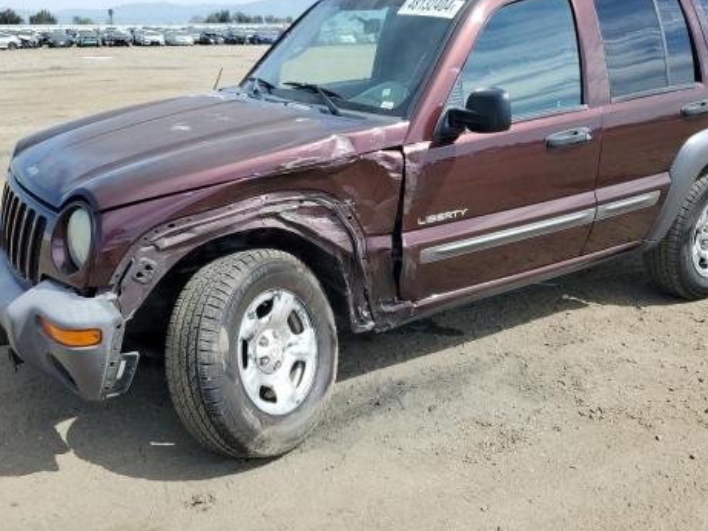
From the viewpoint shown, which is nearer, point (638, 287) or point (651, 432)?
point (651, 432)

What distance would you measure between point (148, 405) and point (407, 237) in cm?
147

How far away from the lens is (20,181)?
3.86 m

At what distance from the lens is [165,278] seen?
353 cm

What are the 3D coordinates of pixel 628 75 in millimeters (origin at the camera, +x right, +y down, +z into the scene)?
(1482, -1022, 4419)

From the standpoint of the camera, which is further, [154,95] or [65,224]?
[154,95]

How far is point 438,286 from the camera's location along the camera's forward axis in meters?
3.96

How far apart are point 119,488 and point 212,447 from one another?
0.40 m

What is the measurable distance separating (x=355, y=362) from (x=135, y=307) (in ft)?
5.08

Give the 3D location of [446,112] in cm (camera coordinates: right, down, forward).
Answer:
(42, -69, 375)

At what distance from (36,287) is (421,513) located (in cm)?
174

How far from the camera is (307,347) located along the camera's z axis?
3.62m

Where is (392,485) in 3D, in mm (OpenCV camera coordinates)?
(153, 872, 3332)

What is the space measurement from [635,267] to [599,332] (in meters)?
1.34

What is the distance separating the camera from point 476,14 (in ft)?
12.8

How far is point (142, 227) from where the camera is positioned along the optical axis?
123 inches

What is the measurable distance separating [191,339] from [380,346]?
1645 mm

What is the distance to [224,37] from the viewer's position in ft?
213

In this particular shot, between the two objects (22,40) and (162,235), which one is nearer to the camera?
(162,235)

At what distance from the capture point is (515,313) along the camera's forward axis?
5.04 m

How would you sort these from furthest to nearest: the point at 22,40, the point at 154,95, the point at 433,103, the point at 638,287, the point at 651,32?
the point at 22,40, the point at 154,95, the point at 638,287, the point at 651,32, the point at 433,103

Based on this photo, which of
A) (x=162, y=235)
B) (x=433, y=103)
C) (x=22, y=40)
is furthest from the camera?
(x=22, y=40)

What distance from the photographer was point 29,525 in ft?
10.3
